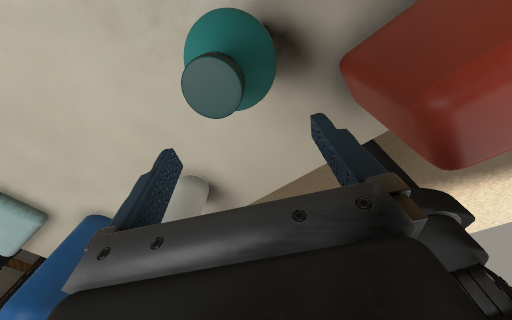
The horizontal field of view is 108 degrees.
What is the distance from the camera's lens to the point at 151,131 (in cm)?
36.7

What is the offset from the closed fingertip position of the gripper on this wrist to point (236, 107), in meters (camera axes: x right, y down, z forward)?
(0.000, -0.015, -0.046)

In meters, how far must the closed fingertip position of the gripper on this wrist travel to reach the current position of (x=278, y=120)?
0.21

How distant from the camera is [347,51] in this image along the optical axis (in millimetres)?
279

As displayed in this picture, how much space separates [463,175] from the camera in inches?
58.05

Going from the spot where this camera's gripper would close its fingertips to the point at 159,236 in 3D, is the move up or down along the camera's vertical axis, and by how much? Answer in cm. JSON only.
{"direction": "down", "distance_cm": 4.2}

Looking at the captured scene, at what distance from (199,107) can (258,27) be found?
8.2 centimetres

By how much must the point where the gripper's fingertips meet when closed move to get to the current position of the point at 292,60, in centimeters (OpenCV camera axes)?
(6.7, -13.8, 13.5)

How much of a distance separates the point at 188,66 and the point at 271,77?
81 millimetres

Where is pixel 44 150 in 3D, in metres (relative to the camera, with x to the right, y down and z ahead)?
(-0.451, -0.020, 0.402)

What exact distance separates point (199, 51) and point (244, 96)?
42 millimetres

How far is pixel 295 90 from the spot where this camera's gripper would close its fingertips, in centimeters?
20.5

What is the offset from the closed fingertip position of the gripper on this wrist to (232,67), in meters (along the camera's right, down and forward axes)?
(-0.001, -0.033, -0.057)

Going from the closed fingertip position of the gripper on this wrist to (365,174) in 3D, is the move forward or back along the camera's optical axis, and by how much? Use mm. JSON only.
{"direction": "back", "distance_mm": 69}

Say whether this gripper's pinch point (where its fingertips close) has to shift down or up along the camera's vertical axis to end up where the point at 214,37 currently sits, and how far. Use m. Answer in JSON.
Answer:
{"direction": "up", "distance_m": 0.067}

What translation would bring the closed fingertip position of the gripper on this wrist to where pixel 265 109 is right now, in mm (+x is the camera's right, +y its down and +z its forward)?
(28, -75, 181)

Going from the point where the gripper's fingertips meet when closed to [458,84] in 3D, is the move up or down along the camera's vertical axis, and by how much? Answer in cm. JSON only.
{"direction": "up", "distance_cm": 3.4}

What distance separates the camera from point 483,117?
0.418ft

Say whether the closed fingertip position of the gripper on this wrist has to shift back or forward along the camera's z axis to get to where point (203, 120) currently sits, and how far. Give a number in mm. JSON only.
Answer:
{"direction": "forward", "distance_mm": 197}

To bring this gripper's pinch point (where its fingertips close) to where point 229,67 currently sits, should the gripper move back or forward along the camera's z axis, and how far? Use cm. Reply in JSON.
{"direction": "back", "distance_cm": 5.8}
